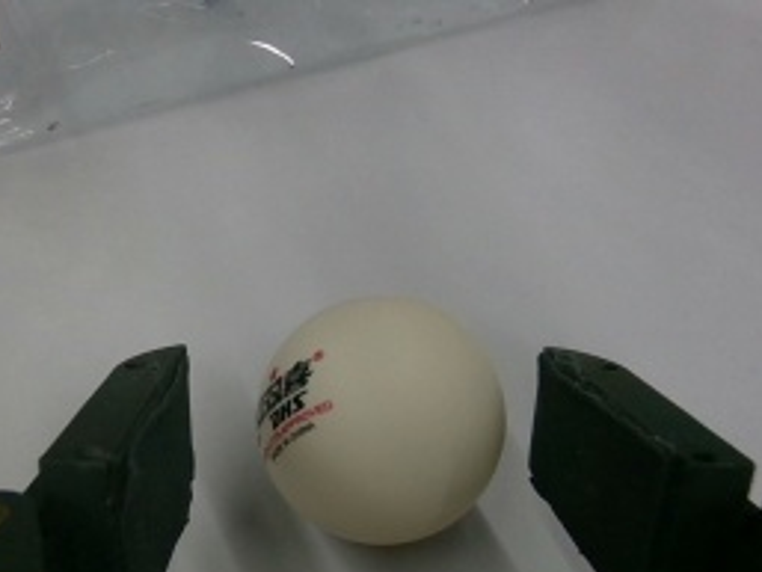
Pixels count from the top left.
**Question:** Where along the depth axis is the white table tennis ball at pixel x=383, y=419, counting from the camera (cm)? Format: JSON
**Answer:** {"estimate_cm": 8.8}

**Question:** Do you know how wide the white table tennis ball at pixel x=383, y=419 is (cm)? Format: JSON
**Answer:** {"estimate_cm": 3.7}

